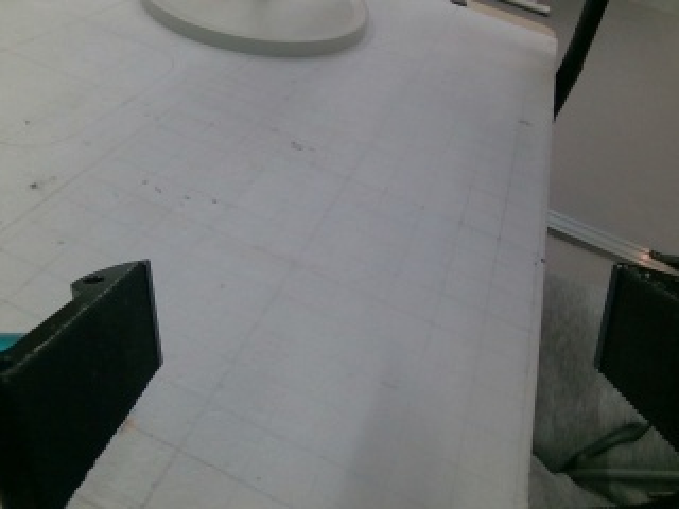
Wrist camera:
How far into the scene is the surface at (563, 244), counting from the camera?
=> 127.4 cm
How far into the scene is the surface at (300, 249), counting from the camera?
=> 23.6 cm
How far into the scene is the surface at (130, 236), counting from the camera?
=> 22.0 cm
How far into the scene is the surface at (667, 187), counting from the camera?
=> 157.4 cm
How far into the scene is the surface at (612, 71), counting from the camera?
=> 227.4 cm
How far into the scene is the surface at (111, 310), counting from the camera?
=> 8.0 cm
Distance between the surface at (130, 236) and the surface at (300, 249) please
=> 8.2 cm
